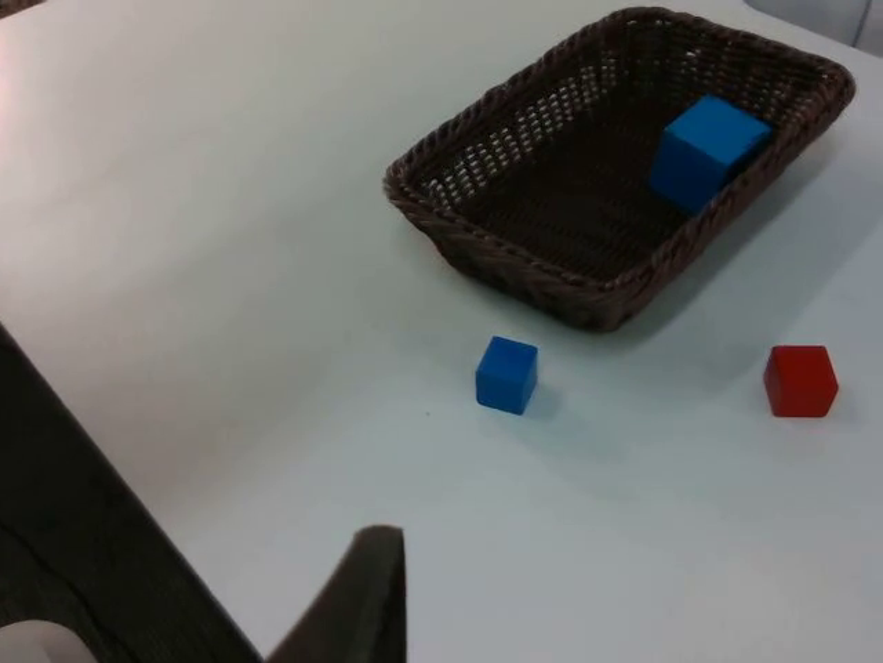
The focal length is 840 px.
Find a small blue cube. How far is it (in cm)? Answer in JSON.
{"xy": [507, 373], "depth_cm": 46.1}
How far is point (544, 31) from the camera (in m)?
0.761
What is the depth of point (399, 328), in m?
0.528
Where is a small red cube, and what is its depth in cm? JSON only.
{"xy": [799, 379], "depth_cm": 45.3}
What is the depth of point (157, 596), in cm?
121.2
